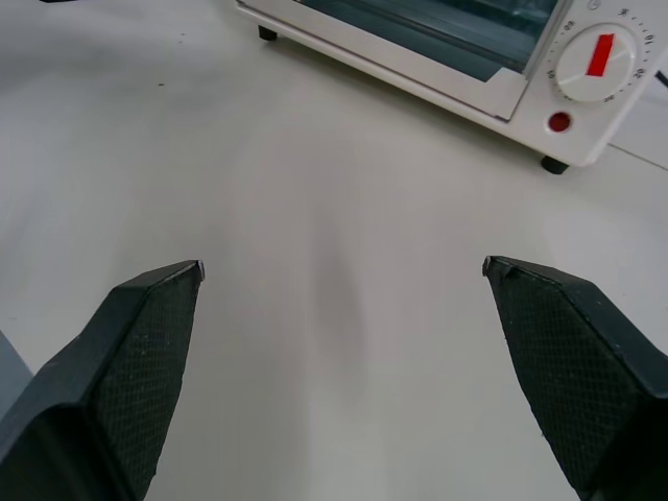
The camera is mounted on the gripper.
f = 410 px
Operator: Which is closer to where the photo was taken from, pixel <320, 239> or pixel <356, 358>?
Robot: pixel <356, 358>
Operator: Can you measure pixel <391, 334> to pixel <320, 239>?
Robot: ~6.6 cm
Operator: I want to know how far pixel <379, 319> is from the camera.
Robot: ~18.7 cm
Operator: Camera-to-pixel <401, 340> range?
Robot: ~17.9 cm
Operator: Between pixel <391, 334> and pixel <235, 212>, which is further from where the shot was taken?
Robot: pixel <235, 212>
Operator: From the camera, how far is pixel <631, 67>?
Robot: ~22.1 cm
